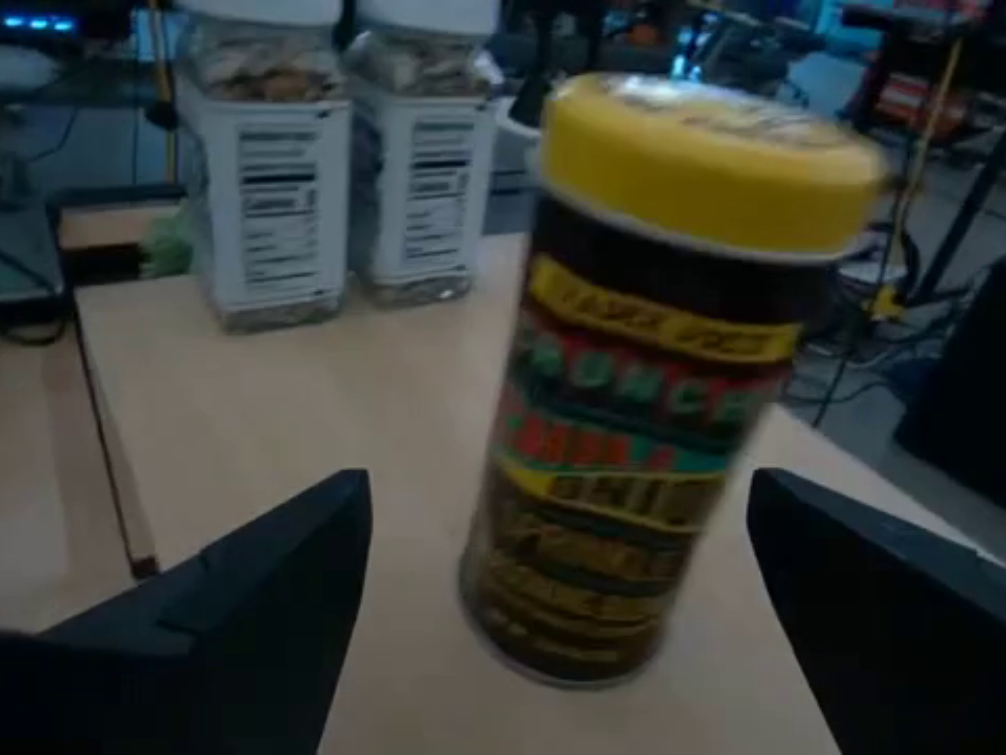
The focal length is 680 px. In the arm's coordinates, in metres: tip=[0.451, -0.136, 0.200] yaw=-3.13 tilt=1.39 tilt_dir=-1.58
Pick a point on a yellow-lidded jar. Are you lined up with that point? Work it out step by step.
Yellow-lidded jar: at (661, 378)
Going straight down, the gripper lands at: (514, 705)
Gap right in the picture: about 0.012 m
Gap up in the picture: about 0.006 m
Picture right, in the arm's axes = (cos(yaw), sin(yaw)) = (cos(-3.13), sin(-3.13)) = (-1.000, -0.012)
Picture up, in the arm's axes = (-sin(yaw), cos(yaw)) = (0.012, -1.000)
Move = gap right * picture right + gap up * picture up = 0.012 * (-1.000, -0.012) + 0.006 * (0.012, -1.000) = (-0.012, -0.006) m
Goal = tip + move = (0.451, -0.136) + (-0.012, -0.006) = (0.439, -0.142) m
Distance to move = sqrt((-0.012)^2 + (-0.006)^2) = 0.013 m
Lined up (within 0.02 m)? 0.013 < 0.02, so yes
